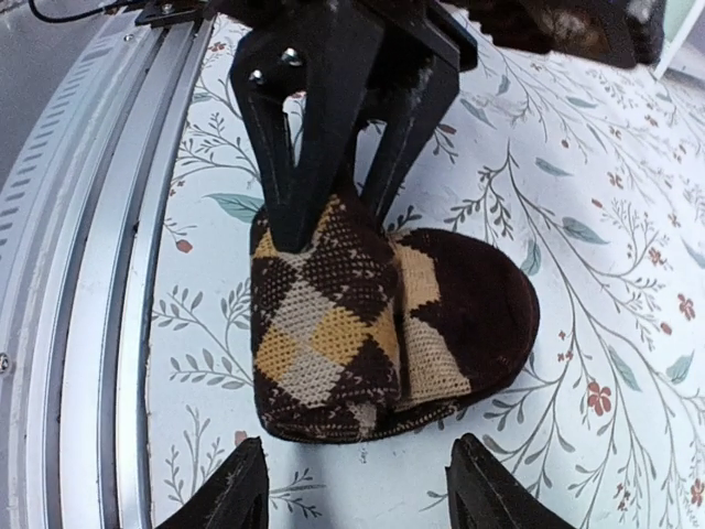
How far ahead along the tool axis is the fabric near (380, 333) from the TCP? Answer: Roughly 1.8 centimetres.
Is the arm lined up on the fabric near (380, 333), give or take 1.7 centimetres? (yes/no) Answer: no
